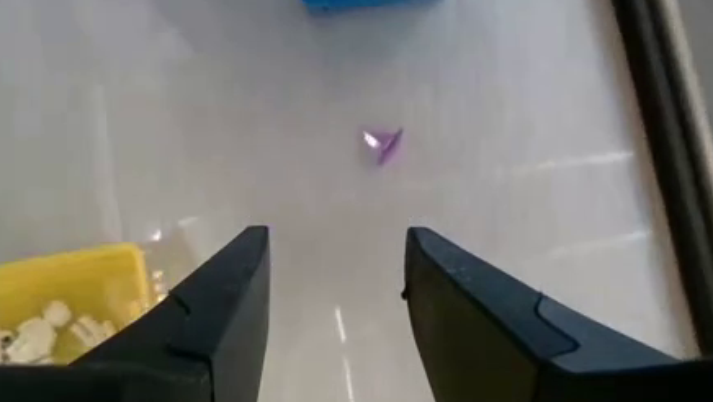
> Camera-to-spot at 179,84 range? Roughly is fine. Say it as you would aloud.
Thirty centimetres.
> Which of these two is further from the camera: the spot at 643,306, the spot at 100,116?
The spot at 643,306.
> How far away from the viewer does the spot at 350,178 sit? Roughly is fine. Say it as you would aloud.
Thirty-one centimetres.
